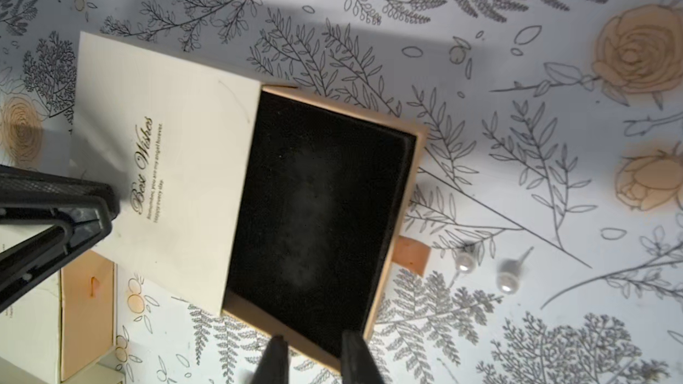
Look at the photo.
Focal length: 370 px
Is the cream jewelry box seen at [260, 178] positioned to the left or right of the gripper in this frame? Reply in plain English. The answer is left.
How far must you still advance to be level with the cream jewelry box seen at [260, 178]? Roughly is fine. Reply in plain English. About 0.06 m.
